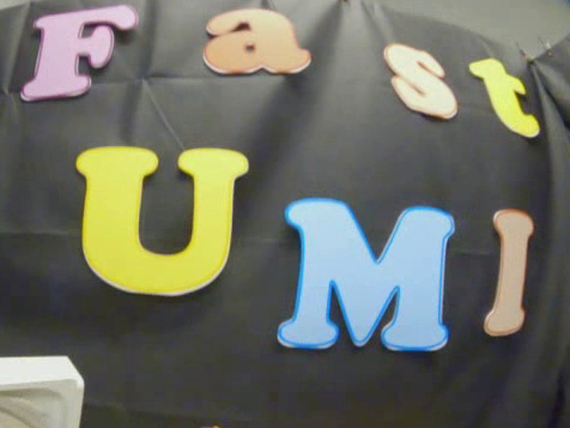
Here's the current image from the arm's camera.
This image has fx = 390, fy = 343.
Question: Give the depth of pixel (46,142) relative to the camera.
Answer: Pixel (46,142) sits about 68.5 centimeters away.

Question: Find the distance between pixel (400,277) and the camera.
Answer: That's 75.3 centimeters.

Question: Could you tell me how far apart pixel (304,175) and pixel (320,348) really are?
Answer: I get 37.7 centimeters.

Question: How far back from the lens is pixel (95,253)?
Answer: Maybe 65.4 centimeters.

Question: Estimate the distance that separates pixel (323,404) and pixel (95,253).
Answer: I get 58.0 centimeters.

Question: What's the camera's distance to pixel (320,348)?
Answer: 71.2 centimeters from the camera.

Question: Report the depth value at pixel (304,175).
Answer: The depth is 77.8 centimeters.

